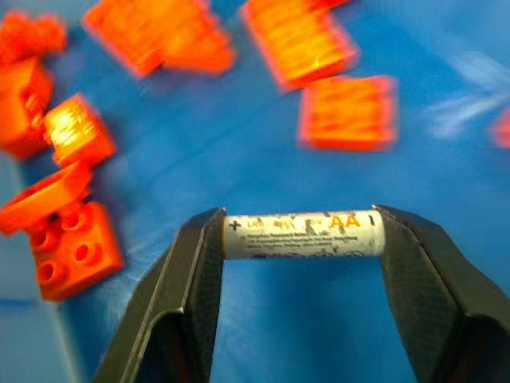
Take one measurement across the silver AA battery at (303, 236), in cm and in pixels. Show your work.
True size ≈ 1.3 cm
Opposite edges: (303, 213), (304, 256)
Size in the image = sqrt((304 - 303)^2 + (256 - 213)^2) = 43 px
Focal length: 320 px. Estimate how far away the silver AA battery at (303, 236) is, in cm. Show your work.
Distance from the camera = focal length * true size / size in the image = 320 * 1.3 / 43 = 9.7 cm
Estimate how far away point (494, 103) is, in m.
0.141
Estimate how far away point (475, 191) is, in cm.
12.6
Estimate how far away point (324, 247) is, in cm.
9.4
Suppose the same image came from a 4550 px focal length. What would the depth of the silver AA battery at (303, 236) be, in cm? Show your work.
Distance from the camera = focal length * true size / size in the image = 4550 * 1.3 / 43 = 137.6 cm
